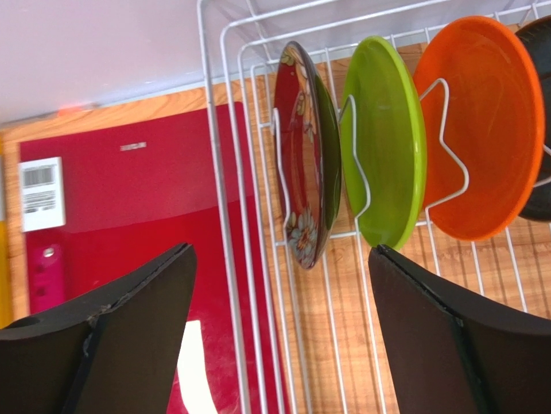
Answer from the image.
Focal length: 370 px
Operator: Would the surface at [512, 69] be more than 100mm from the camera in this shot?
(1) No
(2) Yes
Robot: (2) Yes
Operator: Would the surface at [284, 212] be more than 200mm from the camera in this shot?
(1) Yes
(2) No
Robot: (1) Yes
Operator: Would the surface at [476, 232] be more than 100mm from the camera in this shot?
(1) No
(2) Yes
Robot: (2) Yes
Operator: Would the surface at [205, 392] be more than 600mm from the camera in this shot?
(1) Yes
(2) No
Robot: (2) No
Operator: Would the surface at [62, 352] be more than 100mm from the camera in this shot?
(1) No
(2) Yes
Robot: (1) No
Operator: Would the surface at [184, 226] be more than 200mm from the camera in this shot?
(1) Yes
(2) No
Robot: (1) Yes
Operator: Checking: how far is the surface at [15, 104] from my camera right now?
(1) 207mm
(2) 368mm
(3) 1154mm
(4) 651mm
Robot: (2) 368mm
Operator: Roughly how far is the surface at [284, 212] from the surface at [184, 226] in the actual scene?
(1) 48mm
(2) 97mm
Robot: (2) 97mm
